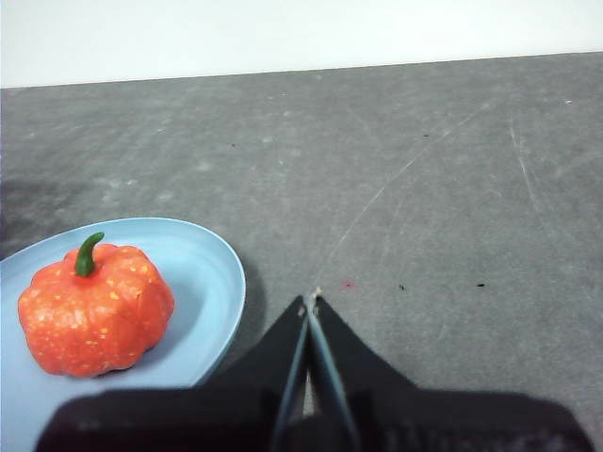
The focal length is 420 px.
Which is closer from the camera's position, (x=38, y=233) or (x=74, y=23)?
(x=38, y=233)

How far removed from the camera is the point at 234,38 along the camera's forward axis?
69.3 cm

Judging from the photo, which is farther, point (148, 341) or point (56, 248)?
point (56, 248)

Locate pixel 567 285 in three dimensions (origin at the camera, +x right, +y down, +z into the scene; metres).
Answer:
(0.171, 0.041, 0.283)

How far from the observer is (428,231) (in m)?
0.34

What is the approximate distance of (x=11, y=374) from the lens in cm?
25.3

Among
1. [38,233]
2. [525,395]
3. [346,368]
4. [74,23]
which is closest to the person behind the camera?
[525,395]

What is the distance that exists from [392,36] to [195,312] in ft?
1.88

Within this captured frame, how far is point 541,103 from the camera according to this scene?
0.53m

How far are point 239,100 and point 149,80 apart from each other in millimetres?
213

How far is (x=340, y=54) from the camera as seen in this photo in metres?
0.70

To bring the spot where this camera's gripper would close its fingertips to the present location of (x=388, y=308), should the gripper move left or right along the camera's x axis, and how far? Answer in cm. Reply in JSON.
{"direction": "right", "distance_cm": 5.2}

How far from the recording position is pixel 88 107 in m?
0.64

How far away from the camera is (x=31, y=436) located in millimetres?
220

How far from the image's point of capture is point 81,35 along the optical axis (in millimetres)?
698

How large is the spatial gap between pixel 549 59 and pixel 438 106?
0.26 meters

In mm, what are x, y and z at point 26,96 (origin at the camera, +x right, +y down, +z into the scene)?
(-466, -212, 703)

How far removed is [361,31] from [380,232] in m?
0.46

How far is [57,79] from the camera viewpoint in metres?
0.74

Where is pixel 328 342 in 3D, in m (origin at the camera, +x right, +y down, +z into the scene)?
(0.004, 0.027, 0.096)

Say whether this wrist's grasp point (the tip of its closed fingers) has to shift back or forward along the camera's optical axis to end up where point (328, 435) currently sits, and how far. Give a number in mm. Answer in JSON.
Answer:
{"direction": "back", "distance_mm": 43}

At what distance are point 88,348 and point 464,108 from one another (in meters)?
0.48

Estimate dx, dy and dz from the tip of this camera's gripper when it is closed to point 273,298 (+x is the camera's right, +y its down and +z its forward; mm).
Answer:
(-24, 26, 160)

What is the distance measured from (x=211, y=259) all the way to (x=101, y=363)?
10.5cm

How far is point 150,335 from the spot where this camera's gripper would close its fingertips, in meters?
0.15

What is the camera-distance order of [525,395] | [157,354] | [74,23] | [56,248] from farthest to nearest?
1. [74,23]
2. [56,248]
3. [157,354]
4. [525,395]
